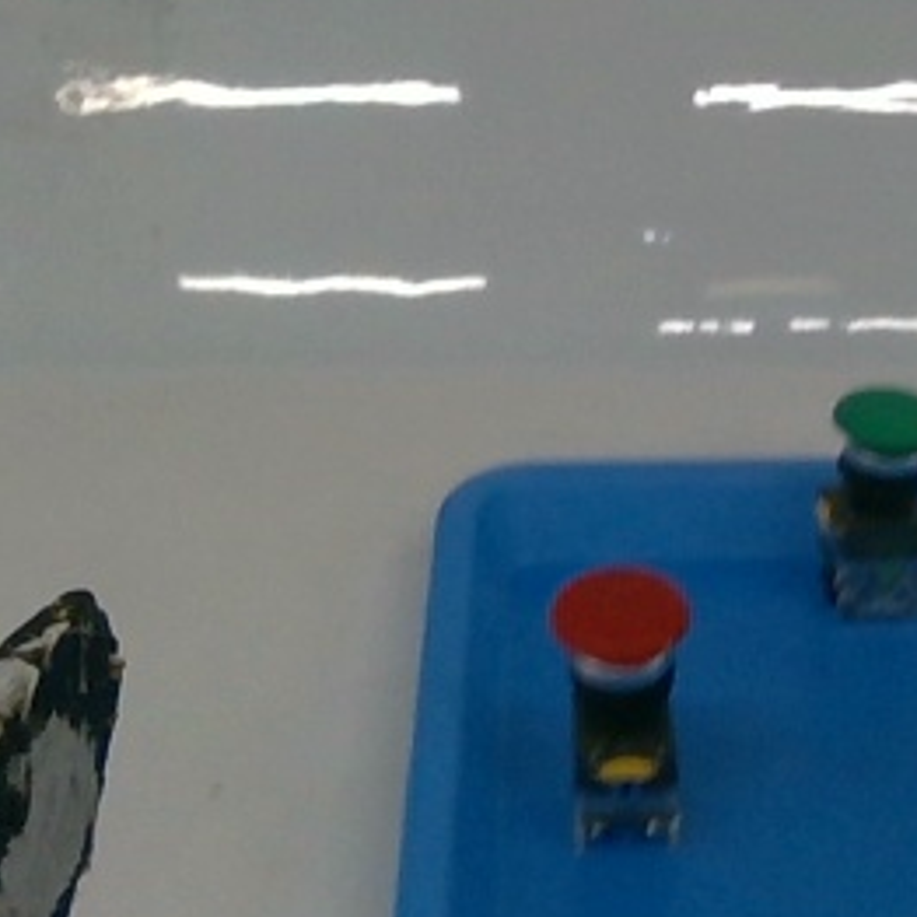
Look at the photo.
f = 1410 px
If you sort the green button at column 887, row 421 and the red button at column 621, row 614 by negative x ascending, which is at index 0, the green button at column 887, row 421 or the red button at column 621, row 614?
The green button
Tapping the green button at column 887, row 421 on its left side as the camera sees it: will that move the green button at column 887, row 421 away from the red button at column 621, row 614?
Yes
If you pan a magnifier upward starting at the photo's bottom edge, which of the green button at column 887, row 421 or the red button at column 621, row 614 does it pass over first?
The red button
